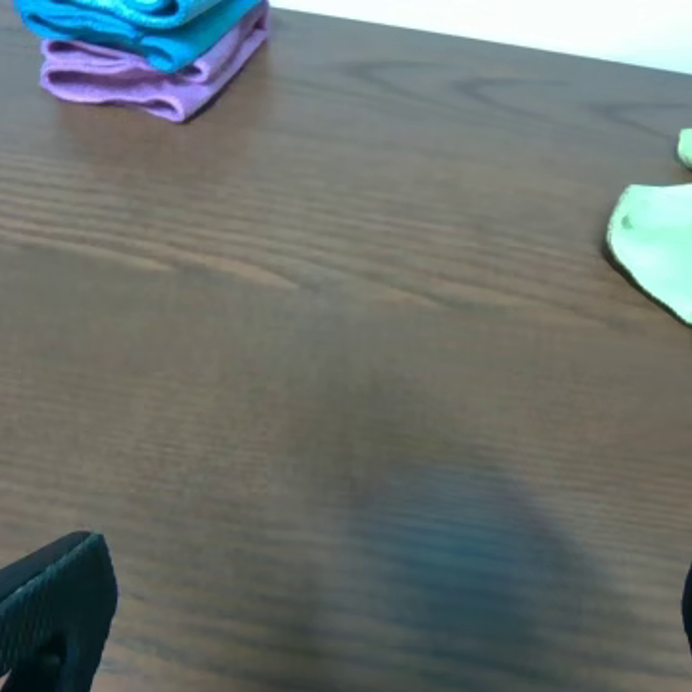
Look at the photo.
> Relative to my fingertips, how far to the side is the blue cloth @ 200,35, in centimeters?
left: 12.2 centimeters
> vertical distance from gripper axis to the blue cloth @ 200,35 (gripper frame), in centimeters?
up: 7.7 centimeters
> find the forward offset of the blue cloth @ 200,35 from the fingertips along the gripper's pointing direction
I need it in centimeters.
36.7 centimeters
